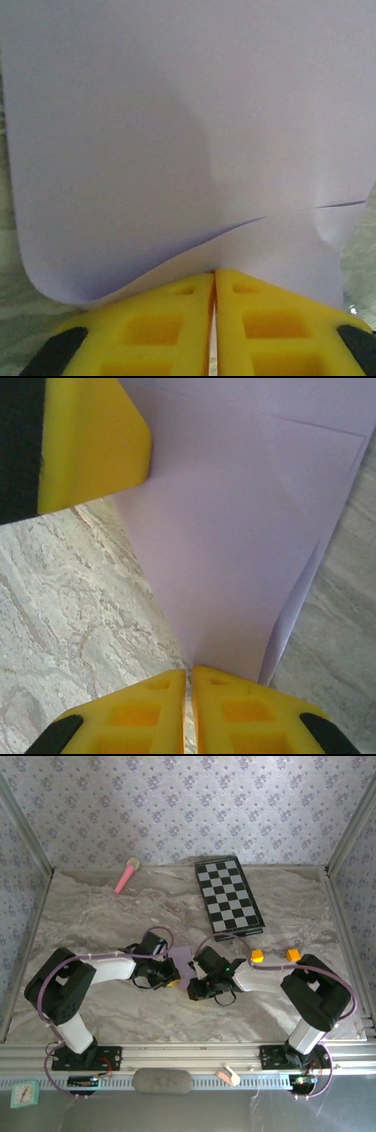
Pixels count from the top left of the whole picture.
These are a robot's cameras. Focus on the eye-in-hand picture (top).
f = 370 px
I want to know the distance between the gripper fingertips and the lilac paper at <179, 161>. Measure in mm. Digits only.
41

